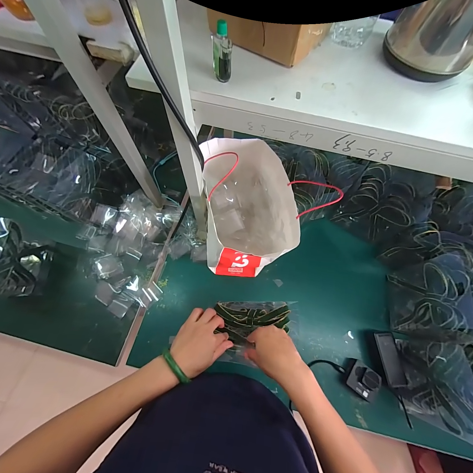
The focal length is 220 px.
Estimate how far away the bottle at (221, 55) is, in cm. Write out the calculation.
Endpoints: (220, 19), (224, 82)
True span ≈ 8.9 cm
Span in the image = √((224 - 220)² + (82 - 19)²) = 63 px
Distance = focal length · true span / span in the image = 220 · 8.9 / 63 = 31.1 cm
